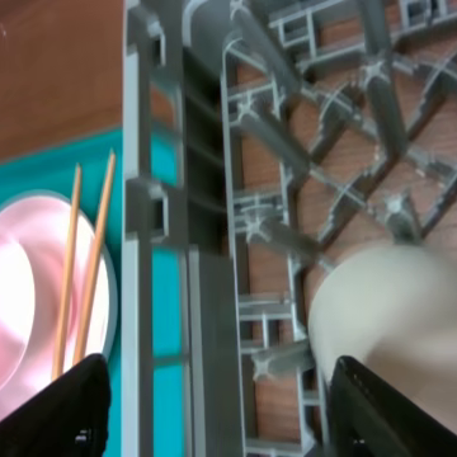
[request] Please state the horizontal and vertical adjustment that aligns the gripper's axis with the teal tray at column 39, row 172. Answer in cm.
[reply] Left 16.3 centimeters, down 3.8 centimeters.
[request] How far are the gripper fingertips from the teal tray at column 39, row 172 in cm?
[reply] 32.9 centimeters.
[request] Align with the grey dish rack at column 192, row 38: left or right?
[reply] Left.
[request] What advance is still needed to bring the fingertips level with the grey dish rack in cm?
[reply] 20.1 centimeters.
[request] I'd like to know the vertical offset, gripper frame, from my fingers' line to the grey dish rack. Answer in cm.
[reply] Up 7.1 centimeters.
